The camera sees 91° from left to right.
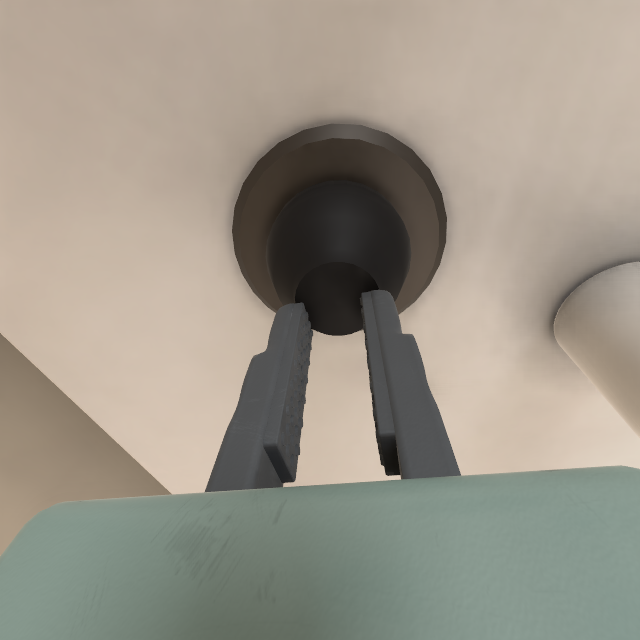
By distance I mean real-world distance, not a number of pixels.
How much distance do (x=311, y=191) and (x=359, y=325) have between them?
0.193ft

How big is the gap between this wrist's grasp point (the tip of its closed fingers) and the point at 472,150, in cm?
8.7

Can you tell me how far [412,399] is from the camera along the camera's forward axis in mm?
68

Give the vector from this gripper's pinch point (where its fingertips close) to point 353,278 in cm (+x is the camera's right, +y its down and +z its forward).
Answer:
(0.5, -0.2, -2.4)

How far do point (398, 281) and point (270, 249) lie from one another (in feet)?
0.18

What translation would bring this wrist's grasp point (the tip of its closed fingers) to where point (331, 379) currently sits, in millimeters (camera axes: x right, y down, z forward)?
(1, 54, 85)

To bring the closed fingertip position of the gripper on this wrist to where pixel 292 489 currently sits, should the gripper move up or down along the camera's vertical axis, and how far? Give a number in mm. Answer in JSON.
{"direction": "down", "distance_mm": 35}

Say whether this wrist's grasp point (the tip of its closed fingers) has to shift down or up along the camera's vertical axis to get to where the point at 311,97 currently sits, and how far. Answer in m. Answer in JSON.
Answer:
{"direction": "up", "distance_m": 0.080}

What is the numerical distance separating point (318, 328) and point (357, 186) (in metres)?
0.06

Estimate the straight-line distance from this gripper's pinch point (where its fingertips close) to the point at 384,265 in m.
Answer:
0.03

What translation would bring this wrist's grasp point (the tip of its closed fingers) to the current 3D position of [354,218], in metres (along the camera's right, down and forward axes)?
(0.006, -0.025, -0.018)

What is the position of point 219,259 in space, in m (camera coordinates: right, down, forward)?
(-0.056, -0.033, 0.172)

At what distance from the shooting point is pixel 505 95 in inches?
4.97

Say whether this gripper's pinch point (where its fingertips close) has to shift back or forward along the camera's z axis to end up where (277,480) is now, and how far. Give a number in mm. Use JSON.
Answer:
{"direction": "back", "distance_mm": 62}

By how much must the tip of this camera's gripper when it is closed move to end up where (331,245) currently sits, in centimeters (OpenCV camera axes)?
(-0.3, -1.5, -2.1)

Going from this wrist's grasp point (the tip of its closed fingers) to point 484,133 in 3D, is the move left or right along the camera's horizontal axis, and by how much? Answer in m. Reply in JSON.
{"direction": "right", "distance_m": 0.064}

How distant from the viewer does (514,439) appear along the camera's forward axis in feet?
0.81

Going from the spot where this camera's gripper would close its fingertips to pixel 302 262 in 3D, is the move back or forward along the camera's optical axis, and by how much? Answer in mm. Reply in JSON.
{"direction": "back", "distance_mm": 18}

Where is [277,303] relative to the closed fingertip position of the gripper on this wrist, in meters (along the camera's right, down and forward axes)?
(-0.031, 0.003, 0.043)

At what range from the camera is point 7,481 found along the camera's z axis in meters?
0.30
